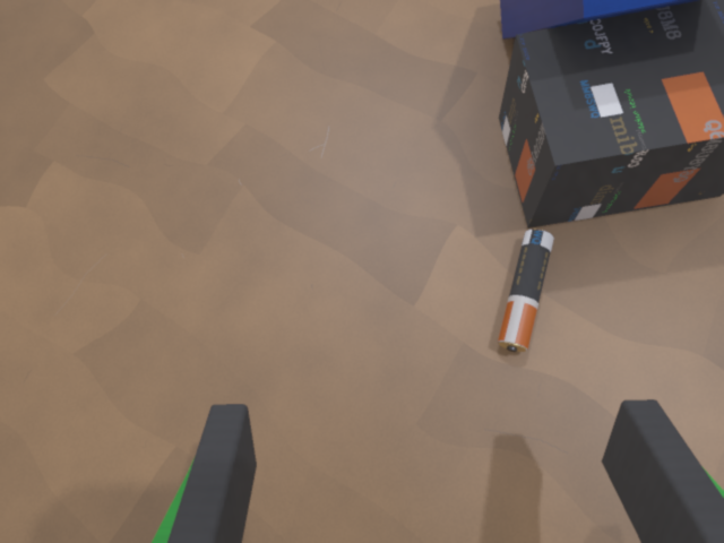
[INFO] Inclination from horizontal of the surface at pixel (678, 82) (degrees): 0 deg
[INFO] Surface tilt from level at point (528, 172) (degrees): 90 deg
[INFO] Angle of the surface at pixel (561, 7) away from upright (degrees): 0 deg
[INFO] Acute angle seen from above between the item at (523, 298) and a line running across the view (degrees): 72 deg
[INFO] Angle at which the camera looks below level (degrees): 69 deg
